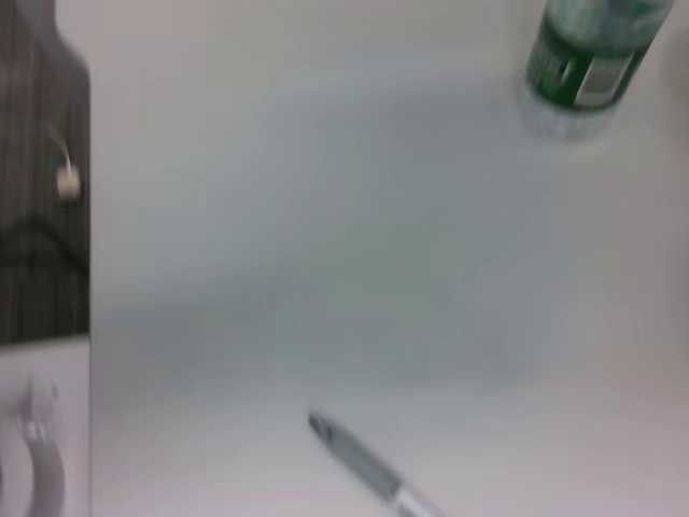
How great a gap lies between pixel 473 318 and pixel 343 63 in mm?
187

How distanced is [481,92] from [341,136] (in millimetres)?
94

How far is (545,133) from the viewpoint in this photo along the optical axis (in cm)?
39.9

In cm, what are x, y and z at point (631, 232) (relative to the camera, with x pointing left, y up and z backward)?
(-15.8, 1.6, -37.1)

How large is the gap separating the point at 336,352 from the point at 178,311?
8.7 centimetres

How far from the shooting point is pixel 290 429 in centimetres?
32.1

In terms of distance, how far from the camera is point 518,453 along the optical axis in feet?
1.044

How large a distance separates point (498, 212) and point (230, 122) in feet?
0.557

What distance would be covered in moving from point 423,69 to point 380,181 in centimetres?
8.9

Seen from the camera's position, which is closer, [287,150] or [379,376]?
[379,376]

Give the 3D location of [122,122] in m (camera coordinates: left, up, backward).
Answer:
(0.139, 0.084, -0.398)

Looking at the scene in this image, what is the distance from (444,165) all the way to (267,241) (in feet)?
0.375

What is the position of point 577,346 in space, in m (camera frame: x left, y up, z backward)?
(-0.118, -0.045, -0.342)

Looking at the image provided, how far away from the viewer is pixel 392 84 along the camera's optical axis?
0.413 metres

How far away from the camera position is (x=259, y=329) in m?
0.343

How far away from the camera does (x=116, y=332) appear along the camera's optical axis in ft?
1.121

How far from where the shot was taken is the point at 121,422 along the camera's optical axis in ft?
1.057

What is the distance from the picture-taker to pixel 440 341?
0.341m

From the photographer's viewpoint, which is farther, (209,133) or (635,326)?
(209,133)

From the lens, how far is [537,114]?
1.296 feet

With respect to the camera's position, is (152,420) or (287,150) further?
(287,150)
